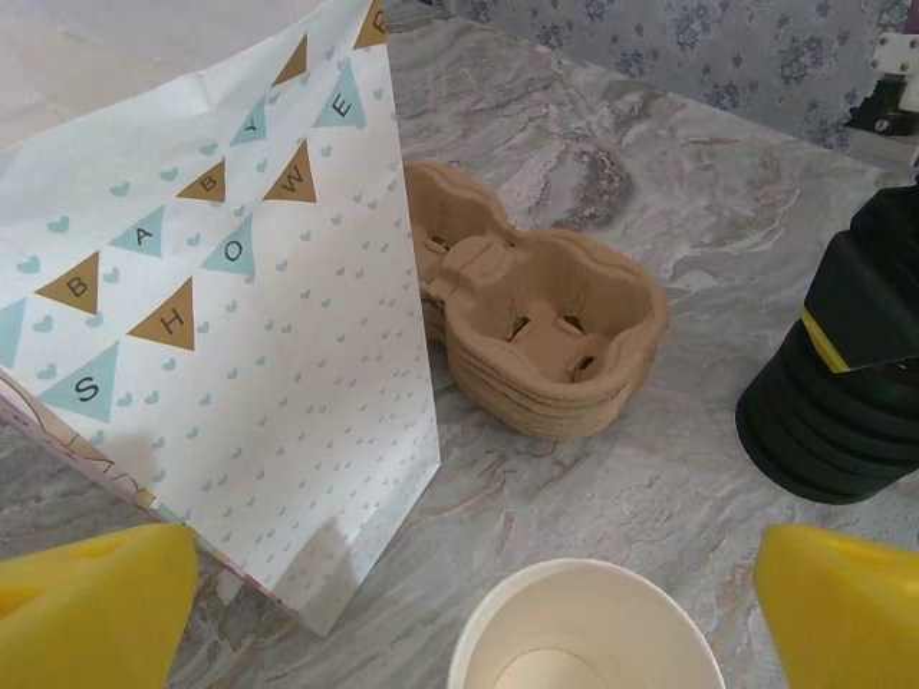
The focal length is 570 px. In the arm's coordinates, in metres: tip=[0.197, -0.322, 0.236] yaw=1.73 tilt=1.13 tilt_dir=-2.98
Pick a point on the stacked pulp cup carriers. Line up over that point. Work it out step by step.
Stacked pulp cup carriers: at (539, 338)
Spot straight below the gripper: (480, 674)
Error right in the picture: about 0.037 m
Error up in the picture: about 0.185 m
Picture right, in the arm's axes = (cos(yaw), sin(yaw)) = (cos(1.73), sin(1.73)) = (-0.159, 0.987)
Picture up, in the arm's axes = (-sin(yaw), cos(yaw)) = (-0.987, -0.159)
Move = error right * picture right + error up * picture up = 0.037 * (-0.159, 0.987) + 0.185 * (-0.987, -0.159) = (-0.188, 0.007) m
Goal = tip + move = (0.197, -0.322) + (-0.188, 0.007) = (0.009, -0.315) m
Length of the move = sqrt((-0.188)^2 + 0.007^2) = 0.188 m
Already lined up (within 0.02 m)? 0.188 >= 0.02, so no
